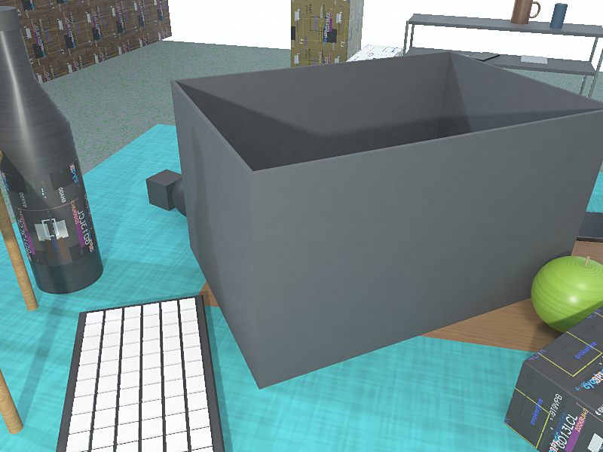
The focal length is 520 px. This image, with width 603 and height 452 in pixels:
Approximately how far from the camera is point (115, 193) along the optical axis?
0.81m

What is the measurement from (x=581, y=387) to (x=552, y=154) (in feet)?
0.71

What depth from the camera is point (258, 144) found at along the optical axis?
648 mm

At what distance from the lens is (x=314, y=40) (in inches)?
79.06

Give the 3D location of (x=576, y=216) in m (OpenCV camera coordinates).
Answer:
(0.297, -0.010, 0.561)

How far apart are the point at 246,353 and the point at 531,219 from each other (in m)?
0.32

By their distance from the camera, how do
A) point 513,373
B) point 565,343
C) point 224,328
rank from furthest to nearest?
point 224,328 > point 513,373 > point 565,343

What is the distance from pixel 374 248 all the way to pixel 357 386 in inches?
5.28

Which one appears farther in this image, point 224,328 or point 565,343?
point 224,328

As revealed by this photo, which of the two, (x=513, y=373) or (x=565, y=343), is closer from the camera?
(x=565, y=343)

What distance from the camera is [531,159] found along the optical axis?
1.592 ft

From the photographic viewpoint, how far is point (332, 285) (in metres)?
0.46

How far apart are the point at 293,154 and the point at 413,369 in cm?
31.3

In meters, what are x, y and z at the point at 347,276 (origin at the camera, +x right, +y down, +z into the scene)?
(0.040, 0.044, 0.458)

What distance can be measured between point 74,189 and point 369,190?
32.8cm

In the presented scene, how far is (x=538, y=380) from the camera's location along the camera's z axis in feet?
1.33

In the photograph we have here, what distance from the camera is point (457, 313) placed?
55.6 centimetres

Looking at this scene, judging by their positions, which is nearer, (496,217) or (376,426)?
(376,426)

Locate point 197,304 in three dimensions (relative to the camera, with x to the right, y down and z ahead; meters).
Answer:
(-0.112, 0.085, 0.563)

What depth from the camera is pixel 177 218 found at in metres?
0.75

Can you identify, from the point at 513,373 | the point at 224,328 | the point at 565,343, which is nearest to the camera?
the point at 565,343

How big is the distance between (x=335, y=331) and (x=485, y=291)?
7.15 inches

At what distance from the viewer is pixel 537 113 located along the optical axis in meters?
0.59
